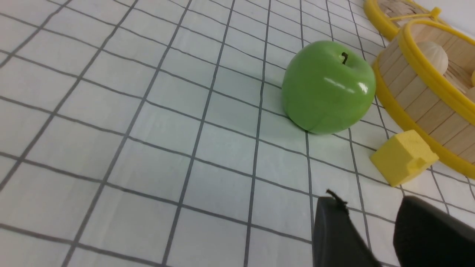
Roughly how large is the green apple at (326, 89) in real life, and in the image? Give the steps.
Actual size ≈ 8.0 cm
Opposite edges: (301, 127), (352, 51)
Apparent size = sqrt((352 - 301)^2 + (127 - 51)^2) = 92 px
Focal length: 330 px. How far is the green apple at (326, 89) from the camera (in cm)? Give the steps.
Depth = focal length * actual size / apparent size = 330 * 8.0 / 92 = 28.7 cm
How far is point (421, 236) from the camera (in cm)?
9.8
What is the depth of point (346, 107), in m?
0.277
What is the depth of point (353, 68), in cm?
28.0
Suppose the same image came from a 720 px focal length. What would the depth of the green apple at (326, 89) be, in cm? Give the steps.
Depth = focal length * actual size / apparent size = 720 * 8.0 / 92 = 62.6 cm
